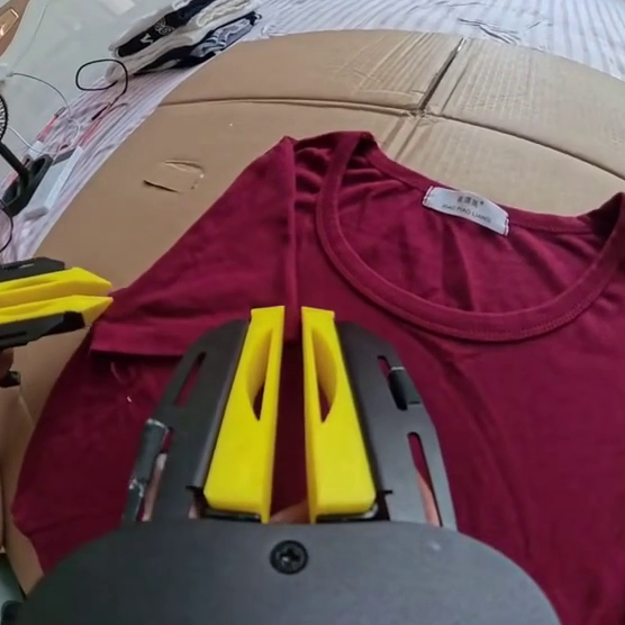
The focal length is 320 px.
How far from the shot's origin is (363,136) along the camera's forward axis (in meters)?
0.389

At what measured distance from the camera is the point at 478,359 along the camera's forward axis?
0.253 meters

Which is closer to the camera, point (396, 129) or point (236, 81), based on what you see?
point (396, 129)

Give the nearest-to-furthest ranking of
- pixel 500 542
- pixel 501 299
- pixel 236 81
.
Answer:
pixel 500 542
pixel 501 299
pixel 236 81

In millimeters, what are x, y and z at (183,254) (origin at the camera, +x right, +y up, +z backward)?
(-165, 75, -382)

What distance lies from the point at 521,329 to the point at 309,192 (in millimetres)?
288

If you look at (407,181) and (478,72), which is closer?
(407,181)

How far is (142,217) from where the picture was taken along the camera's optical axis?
0.487 m

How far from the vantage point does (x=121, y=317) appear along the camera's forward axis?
358 mm

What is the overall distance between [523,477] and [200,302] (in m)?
0.359

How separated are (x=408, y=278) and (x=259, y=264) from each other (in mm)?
163

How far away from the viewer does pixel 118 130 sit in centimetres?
74.2

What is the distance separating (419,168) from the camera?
1.225ft

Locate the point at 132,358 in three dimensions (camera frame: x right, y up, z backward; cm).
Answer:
(-21.8, -5.6, -34.2)

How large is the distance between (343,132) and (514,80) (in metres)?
0.356

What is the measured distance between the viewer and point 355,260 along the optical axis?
1.057 ft

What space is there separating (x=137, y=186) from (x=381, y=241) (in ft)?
1.650

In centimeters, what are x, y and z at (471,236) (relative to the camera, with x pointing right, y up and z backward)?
(16.6, 7.8, -30.3)

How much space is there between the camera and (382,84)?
0.476m

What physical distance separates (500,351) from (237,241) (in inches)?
12.18

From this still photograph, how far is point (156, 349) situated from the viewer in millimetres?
329

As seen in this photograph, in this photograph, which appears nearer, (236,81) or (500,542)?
(500,542)

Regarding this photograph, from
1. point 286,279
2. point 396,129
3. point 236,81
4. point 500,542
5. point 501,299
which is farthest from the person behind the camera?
point 236,81
